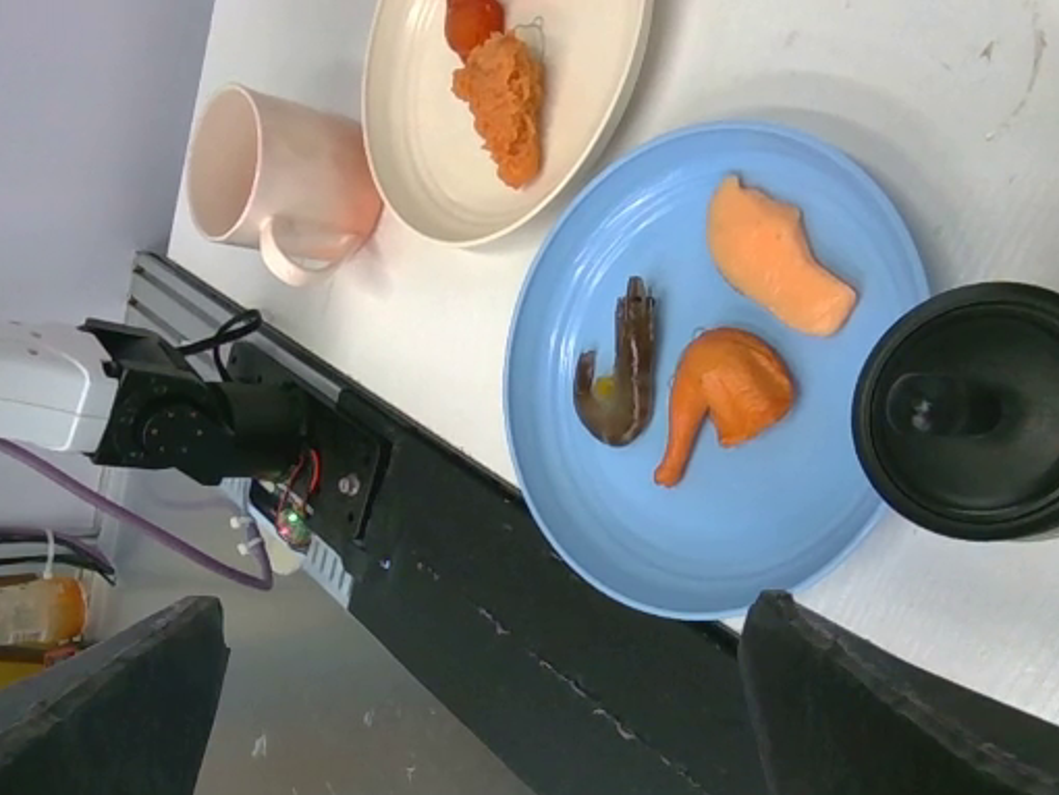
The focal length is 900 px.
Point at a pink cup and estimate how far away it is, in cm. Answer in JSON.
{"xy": [279, 181], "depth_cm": 49.1}
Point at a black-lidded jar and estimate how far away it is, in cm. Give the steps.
Pixel: (1018, 447)
Endpoints: (995, 282), (1046, 537)
Apparent size = √((1046 − 995)² + (537 − 282)²) = 260 px
Actual size ≈ 6.0 cm
Depth = focal length × actual size ÷ apparent size = 900 × 6.0 ÷ 260 = 20.8 cm
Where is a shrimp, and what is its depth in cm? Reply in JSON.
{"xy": [615, 399], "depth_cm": 40.8}
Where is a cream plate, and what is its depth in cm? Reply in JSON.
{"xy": [443, 192], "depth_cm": 49.8}
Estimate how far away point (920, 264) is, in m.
0.295
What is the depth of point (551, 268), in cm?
42.0
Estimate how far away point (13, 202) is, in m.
0.721
